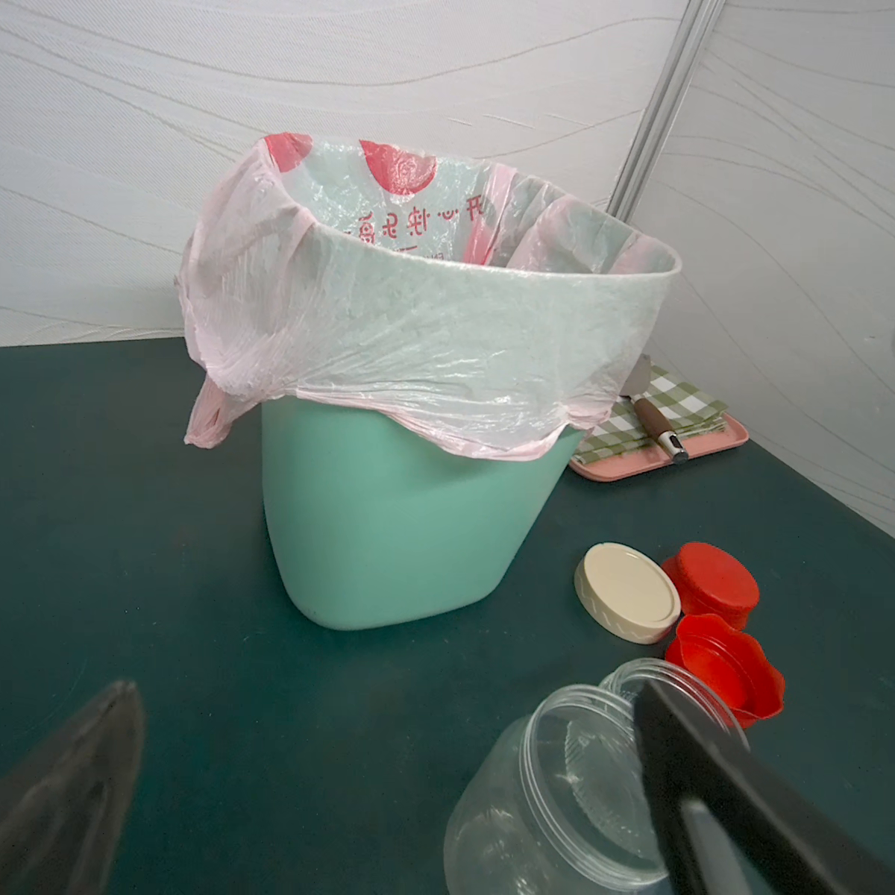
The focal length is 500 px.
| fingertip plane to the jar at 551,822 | 0.043 metres. |
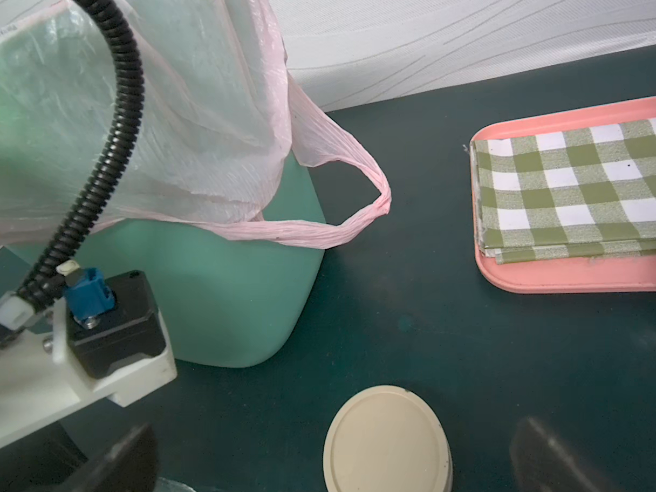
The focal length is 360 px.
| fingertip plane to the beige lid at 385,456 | 0.084 metres. |
